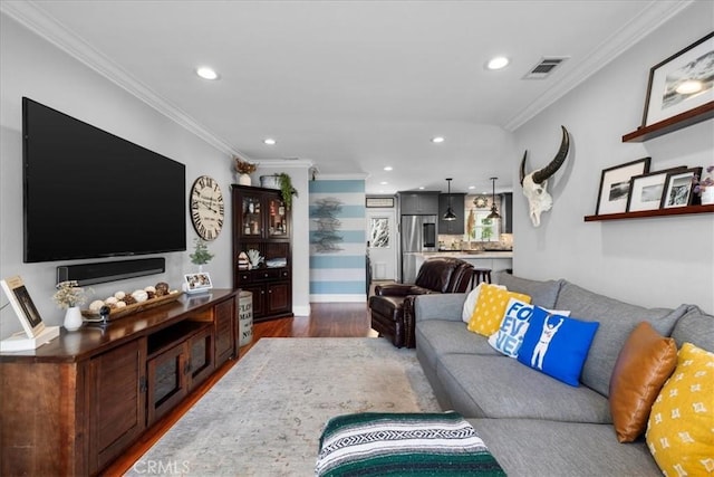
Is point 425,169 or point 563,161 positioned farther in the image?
point 425,169

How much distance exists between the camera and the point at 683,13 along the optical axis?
1636 mm

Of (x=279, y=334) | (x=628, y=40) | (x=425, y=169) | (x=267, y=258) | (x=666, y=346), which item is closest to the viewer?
(x=666, y=346)

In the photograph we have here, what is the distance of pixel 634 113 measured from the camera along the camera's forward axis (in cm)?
191

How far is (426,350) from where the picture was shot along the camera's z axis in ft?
8.20

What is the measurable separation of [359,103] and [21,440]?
3.08m

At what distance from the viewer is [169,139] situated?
3016 mm

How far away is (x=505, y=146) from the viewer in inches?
173

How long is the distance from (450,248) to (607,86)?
22.5ft

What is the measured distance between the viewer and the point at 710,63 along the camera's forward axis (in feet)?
4.84

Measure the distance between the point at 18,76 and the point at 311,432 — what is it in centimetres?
266

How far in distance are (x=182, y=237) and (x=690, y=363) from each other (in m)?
3.46

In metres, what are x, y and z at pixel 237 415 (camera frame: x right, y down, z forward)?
(-0.84, 1.24, 2.17)

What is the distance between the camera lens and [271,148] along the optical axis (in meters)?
4.30

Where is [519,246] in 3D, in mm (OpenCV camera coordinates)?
(1733, 83, 3287)

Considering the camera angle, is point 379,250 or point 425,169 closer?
point 425,169

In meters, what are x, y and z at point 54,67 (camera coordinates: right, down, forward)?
(-1.87, -1.05, 1.90)

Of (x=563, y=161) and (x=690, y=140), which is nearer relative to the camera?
(x=690, y=140)

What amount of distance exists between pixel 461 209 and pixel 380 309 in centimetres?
576

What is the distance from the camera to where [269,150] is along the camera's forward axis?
440 centimetres

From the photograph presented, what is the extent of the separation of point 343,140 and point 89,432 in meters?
3.50

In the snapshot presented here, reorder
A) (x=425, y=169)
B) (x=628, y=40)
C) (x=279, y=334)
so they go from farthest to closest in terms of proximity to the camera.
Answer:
(x=425, y=169) > (x=279, y=334) > (x=628, y=40)

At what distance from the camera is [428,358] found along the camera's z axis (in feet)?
7.92
